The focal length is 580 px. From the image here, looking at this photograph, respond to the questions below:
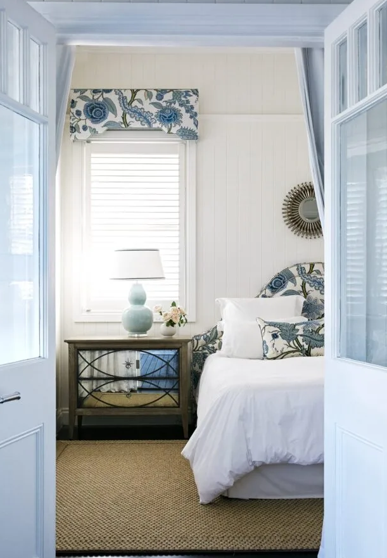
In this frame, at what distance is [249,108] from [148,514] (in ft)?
12.2

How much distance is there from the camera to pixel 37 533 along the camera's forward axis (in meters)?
2.13

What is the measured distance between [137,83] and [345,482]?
166 inches

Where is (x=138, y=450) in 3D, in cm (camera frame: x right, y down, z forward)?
(-43, 132, 446)

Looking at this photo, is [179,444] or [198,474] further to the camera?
[179,444]

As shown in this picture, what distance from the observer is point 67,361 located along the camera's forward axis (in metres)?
5.30

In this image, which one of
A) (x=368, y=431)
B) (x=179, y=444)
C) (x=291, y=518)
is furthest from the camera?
(x=179, y=444)

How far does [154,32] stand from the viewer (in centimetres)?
245

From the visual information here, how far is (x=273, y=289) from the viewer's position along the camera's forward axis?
5.28 meters

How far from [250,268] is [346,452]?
3.32 metres

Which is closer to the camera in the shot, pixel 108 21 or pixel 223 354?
pixel 108 21

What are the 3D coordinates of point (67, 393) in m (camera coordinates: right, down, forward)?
(-1.15, 1.04, 5.30)

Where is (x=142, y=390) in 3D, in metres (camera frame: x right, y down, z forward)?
(-0.43, 0.94, 4.90)

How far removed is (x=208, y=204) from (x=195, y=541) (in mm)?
3232

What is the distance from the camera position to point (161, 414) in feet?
16.0

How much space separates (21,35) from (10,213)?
0.65 metres

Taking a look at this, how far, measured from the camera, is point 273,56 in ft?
17.7

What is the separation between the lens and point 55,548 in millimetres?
2488

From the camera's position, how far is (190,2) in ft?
8.00

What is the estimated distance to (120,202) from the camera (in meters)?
5.36

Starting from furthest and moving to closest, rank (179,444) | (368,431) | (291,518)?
(179,444)
(291,518)
(368,431)

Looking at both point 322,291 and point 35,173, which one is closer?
point 35,173

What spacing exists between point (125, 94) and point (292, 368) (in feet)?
9.56
